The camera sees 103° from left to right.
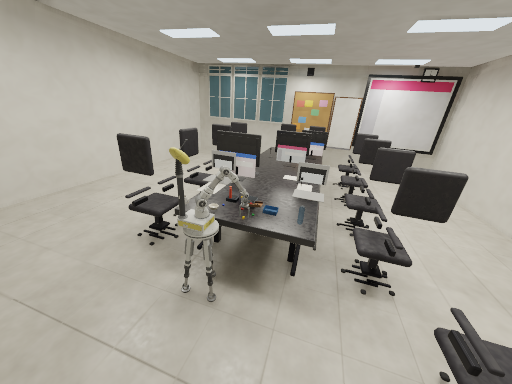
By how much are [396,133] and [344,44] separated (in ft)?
11.64

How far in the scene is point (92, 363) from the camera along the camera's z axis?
155.2 centimetres

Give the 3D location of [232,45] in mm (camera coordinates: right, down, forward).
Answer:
(-602, -3752, 5198)

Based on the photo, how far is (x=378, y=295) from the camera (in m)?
2.32

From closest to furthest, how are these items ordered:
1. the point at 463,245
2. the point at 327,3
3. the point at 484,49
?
the point at 327,3 → the point at 463,245 → the point at 484,49

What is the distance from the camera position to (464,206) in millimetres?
4917

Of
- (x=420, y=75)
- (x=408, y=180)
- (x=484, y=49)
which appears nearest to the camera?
(x=408, y=180)

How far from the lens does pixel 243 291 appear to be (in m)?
2.25

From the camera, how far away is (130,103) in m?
5.43

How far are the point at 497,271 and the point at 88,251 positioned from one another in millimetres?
5579

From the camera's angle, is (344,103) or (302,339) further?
(344,103)

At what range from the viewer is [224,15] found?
137.20 inches

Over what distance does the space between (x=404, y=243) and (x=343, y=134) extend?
470.0cm

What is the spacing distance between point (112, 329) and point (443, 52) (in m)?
7.54

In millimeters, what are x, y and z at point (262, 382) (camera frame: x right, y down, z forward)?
(49, 1422, 1514)

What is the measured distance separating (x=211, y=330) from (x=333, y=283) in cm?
147.1

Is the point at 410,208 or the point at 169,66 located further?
the point at 169,66

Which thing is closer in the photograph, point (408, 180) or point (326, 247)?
point (408, 180)

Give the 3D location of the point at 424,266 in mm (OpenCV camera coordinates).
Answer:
(2348, 1038, 2828)

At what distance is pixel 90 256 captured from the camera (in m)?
2.58

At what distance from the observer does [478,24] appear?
3.04 metres

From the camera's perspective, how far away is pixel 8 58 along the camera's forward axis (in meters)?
3.27

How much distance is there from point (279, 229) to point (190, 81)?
7.64m
